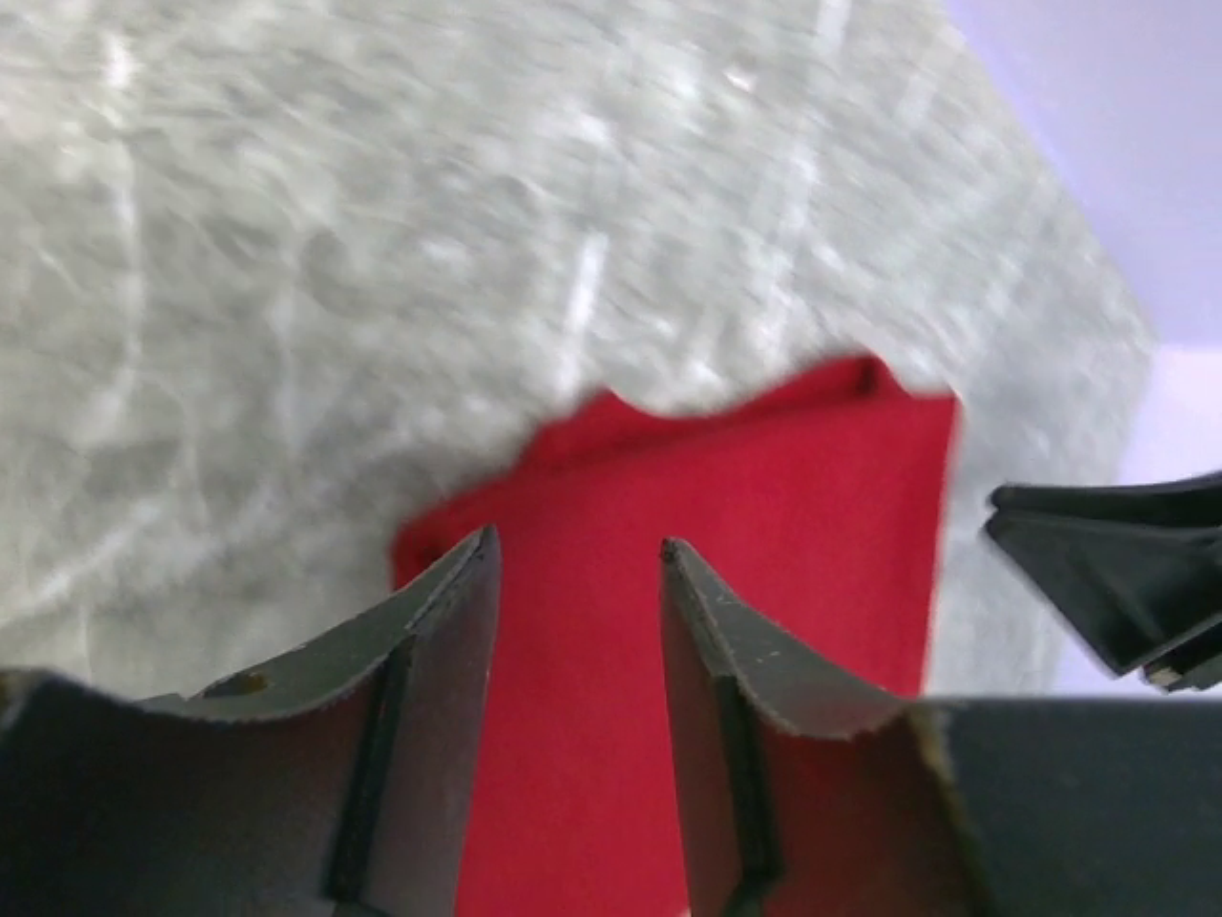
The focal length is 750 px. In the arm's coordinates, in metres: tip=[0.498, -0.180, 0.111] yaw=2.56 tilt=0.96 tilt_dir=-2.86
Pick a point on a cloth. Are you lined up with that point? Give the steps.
Cloth: pixel (804, 488)
Going straight down, the gripper lands at: (387, 480)
Error right in the image: about 0.168 m
Error up in the image: about -0.024 m
Image right, in the arm's axes = (cos(yaw), sin(yaw)) = (cos(2.56), sin(2.56)) = (-0.836, 0.549)
Image up, in the arm's axes = (-sin(yaw), cos(yaw)) = (-0.549, -0.836)
Move = error right * image right + error up * image up = 0.168 * (-0.836, 0.549) + (-0.024) * (-0.549, -0.836) = (-0.127, 0.112) m
New position = tip + move = (0.498, -0.180) + (-0.127, 0.112) = (0.371, -0.068) m
Length of the move = sqrt((-0.127)^2 + 0.112^2) = 0.169 m
Lined up (within 0.02 m)? 0.169 >= 0.02, so no
